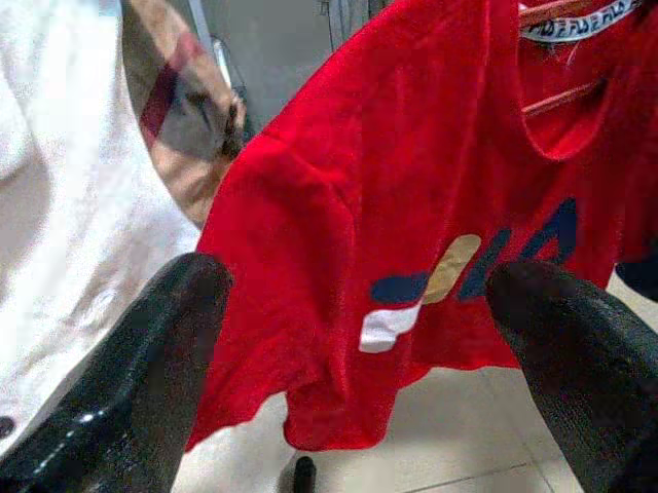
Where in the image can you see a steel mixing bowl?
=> Steel mixing bowl not visible.
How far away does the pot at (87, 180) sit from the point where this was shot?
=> No pot visible.
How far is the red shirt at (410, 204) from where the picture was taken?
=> Around 23.9 cm.
